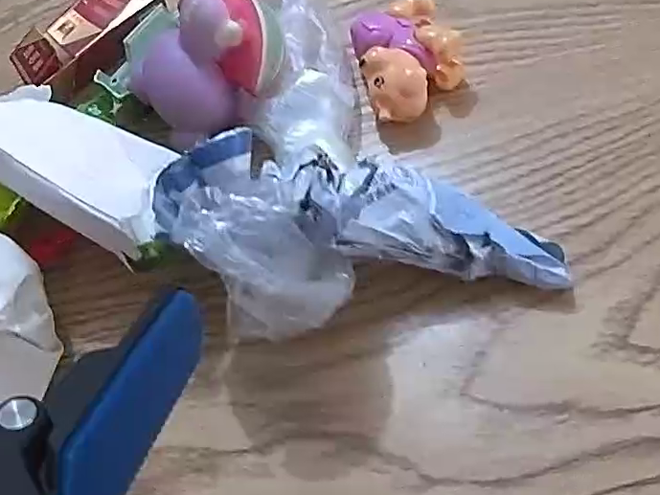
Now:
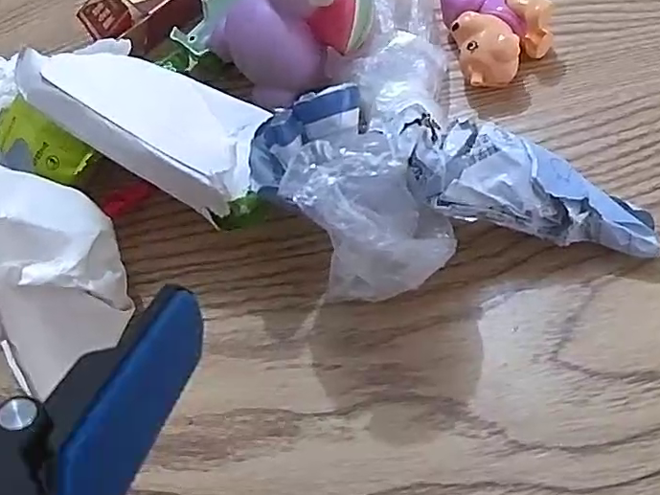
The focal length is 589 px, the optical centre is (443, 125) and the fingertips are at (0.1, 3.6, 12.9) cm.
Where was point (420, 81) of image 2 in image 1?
[326, 120]
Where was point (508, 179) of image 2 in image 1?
[407, 217]
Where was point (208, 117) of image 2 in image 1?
[124, 161]
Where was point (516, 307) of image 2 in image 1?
[425, 343]
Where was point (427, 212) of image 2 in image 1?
[324, 253]
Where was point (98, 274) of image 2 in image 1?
[25, 317]
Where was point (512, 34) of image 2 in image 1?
[419, 68]
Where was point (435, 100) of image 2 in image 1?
[343, 137]
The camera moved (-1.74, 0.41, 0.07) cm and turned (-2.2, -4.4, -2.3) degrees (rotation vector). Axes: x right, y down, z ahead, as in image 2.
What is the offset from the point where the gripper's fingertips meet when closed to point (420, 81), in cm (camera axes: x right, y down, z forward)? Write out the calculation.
Match in image 1: (326, 120)
Lens distortion: small
Corrected for the turn = (326, 120) rotated by (2.2, 4.4, 2.3) degrees = (373, 94)
Disparity in x = 373 - 420 = -47 px
Pixels from centre = 373 - 443 = -70 px
Depth = (focal length * move right - pixels from centre * move ahead) / disparity = (589 * (-1.74) - (-70) * 0.07) / (-47) = (-1024.86 - (-4.9)) / (-47) = -1019.96 / (-47) = 21.7 cm
Right of the camera = (x - centre x) * depth / focal length = (420 - 443) * 21.7 / 589 = -0.8 cm
Down from the camera = (y - centre y) * depth / focal length = (81 - 125) * 21.7 / 589 = -1.6 cm
From the fingertips = (right, down, depth) - fingertips = (-0.8, -1.6, 21.7) - (0.1, 3.6, 12.9) = (-0.9, -5.2, 8.8) cm
Is that point where the fingertips would close? no
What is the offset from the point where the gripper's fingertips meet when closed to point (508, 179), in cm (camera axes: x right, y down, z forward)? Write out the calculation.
Match in image 1: (407, 217)
Lens distortion: small
Corrected for the turn = (407, 217) rotated by (2.2, 4.4, 2.3) degrees = (449, 193)
Disparity in x = 449 - 508 = -59 px
Pixels from centre = 449 - 443 = 6 px
Depth = (focal length * move right - pixels from centre * move ahead) / disparity = (589 * (-1.74) - 6 * 0.07) / (-59) = (-1024.86 - 0.42) / (-59) = -1025.28 / (-59) = 17.4 cm
Right of the camera = (x - centre x) * depth / focal length = (508 - 443) * 17.4 / 589 = 1.9 cm
Down from the camera = (y - centre y) * depth / focal length = (179 - 125) * 17.4 / 589 = 1.6 cm
From the fingertips = (right, down, depth) - fingertips = (1.9, 1.6, 17.4) - (0.1, 3.6, 12.9) = (1.8, -2.0, 4.5) cm
Is that point where the fingertips would close? no
